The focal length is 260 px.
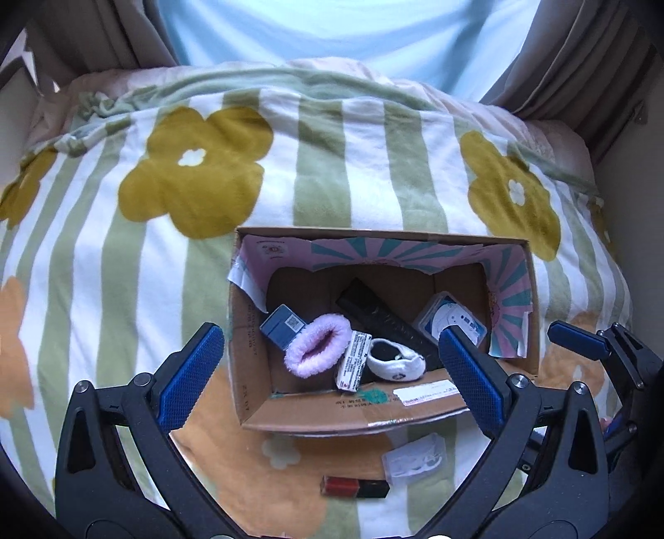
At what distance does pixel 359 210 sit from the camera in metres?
0.290

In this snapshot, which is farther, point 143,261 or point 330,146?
point 330,146

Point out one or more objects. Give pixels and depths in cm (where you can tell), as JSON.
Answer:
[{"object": "cardboard box", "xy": [319, 414], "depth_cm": 18.3}, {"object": "small printed carton", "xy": [353, 360], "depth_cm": 22.4}, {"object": "red-and-black lipstick", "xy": [355, 487]}, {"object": "white baby shoe", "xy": [396, 363], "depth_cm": 22.5}, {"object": "blue box", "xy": [284, 326], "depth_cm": 23.1}, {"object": "pink fuzzy sock", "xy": [317, 350], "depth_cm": 22.5}]

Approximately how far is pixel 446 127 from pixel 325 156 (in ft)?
0.770

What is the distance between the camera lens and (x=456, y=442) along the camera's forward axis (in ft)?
0.762

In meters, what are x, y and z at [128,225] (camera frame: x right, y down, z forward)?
(-0.260, -0.040, 0.249)

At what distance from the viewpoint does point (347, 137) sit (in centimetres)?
34.5

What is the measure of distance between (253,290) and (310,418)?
121 millimetres

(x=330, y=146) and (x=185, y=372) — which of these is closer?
(x=185, y=372)

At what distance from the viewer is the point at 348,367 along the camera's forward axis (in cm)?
22.2

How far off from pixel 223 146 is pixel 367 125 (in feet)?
0.702

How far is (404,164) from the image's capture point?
0.349 meters

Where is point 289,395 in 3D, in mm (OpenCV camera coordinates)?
(-43, 138, 227)

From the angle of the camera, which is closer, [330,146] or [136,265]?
[136,265]

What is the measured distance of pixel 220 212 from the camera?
277 millimetres

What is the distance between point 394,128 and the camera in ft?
1.182

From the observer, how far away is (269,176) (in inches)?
11.92

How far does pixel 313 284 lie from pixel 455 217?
0.204 metres
